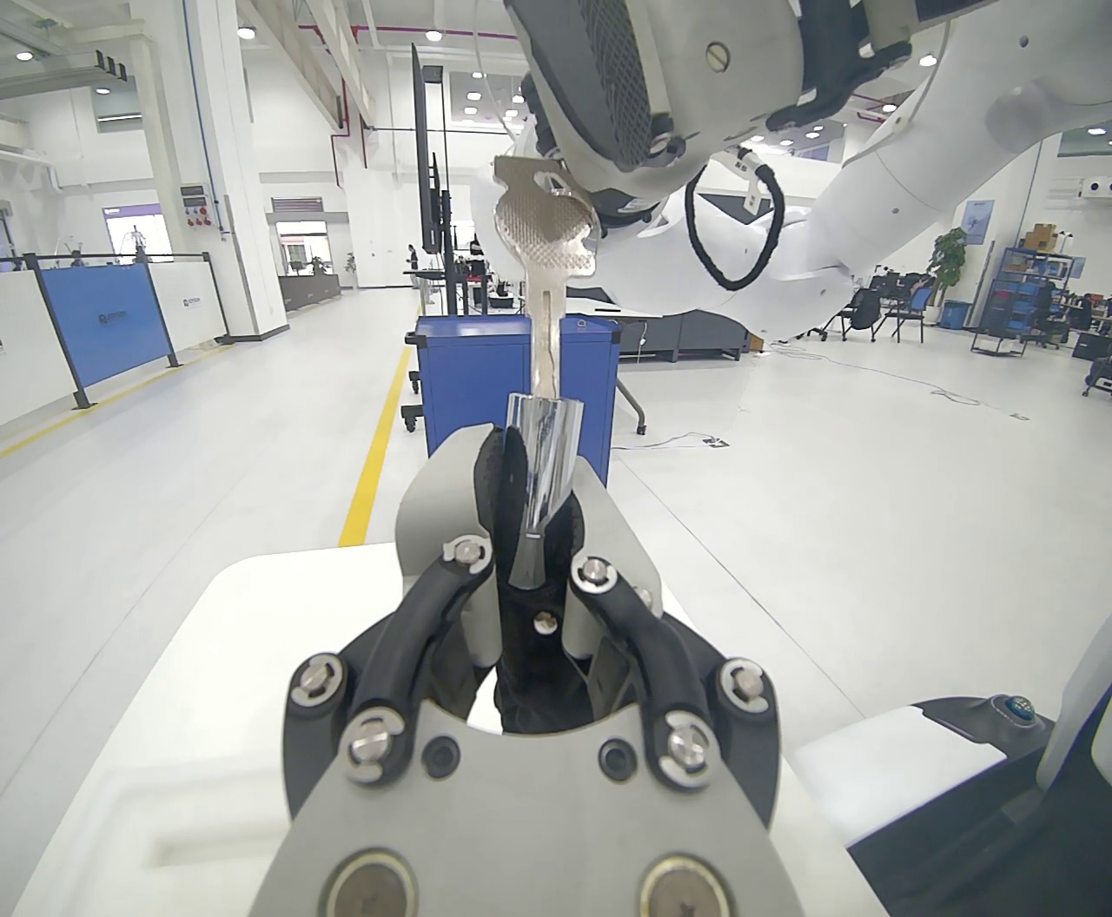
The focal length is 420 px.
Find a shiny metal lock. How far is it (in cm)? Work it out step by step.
Pixel: (544, 474)
Edges: (521, 588), (547, 398)
Size in the image = √((547 − 521)² + (588 − 398)²) = 192 px
True size ≈ 5.1 cm
Depth = focal length × true size / size in the image = 420 × 5.1 / 192 = 11.2 cm
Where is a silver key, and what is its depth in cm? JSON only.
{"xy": [544, 231], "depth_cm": 13.3}
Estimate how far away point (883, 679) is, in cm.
109.1
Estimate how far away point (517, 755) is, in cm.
6.1
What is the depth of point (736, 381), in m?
3.595
